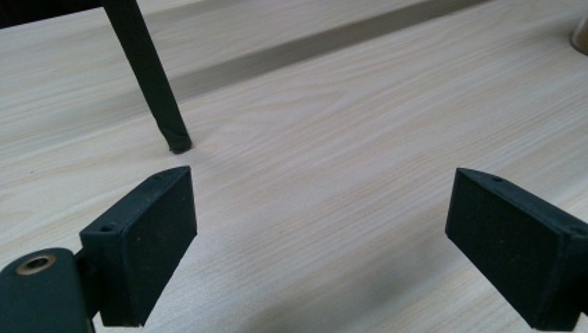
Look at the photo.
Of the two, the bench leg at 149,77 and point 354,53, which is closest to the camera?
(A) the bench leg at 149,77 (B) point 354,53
A
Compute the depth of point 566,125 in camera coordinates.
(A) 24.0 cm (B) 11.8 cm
A
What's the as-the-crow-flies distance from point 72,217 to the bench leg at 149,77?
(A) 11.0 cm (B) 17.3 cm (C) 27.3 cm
A
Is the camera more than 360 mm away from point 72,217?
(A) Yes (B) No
B
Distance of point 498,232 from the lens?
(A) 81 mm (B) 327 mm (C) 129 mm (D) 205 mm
A
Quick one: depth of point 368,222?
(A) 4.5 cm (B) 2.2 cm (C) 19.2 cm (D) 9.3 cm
C
